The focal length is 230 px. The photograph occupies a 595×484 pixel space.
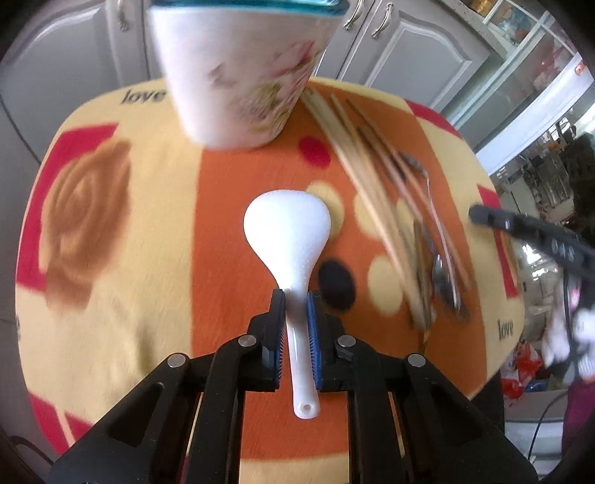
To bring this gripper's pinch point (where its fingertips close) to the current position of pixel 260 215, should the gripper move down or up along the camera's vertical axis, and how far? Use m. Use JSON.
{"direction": "up", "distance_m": 0.052}

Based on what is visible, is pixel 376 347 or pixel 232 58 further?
pixel 376 347

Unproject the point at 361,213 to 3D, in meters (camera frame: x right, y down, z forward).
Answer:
(0.050, -0.023, 0.167)

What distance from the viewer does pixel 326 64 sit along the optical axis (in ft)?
1.36

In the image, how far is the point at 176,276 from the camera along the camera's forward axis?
121mm

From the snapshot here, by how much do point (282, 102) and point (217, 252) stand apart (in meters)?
0.10

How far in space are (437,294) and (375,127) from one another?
175 millimetres

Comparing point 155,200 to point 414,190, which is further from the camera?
point 414,190

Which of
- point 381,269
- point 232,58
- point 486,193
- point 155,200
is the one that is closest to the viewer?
point 232,58

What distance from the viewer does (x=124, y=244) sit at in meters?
0.12

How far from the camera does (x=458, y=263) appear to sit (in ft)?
0.58

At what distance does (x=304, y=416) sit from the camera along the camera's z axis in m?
0.10

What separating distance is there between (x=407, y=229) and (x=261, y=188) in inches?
4.76

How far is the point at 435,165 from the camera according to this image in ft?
0.73

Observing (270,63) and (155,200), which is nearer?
(270,63)

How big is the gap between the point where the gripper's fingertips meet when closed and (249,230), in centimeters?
5.1

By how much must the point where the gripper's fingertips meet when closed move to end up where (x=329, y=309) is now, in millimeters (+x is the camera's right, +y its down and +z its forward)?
(22, 6, 6)

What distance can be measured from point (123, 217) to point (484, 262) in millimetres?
343

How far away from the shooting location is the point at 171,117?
0.16 metres

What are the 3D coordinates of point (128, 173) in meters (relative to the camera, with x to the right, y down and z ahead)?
(-0.124, -0.052, 0.133)

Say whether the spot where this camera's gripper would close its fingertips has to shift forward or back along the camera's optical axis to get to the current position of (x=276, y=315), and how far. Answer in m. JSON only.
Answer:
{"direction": "back", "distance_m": 0.035}

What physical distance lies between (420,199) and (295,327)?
0.17 meters

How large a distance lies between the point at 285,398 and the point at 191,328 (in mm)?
67

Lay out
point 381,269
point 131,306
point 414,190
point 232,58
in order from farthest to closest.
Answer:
point 414,190
point 381,269
point 131,306
point 232,58

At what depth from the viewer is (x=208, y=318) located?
0.12 metres

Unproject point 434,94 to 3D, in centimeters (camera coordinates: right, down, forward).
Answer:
(45.0, -47.8, 51.7)

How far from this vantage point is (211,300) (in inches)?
4.79
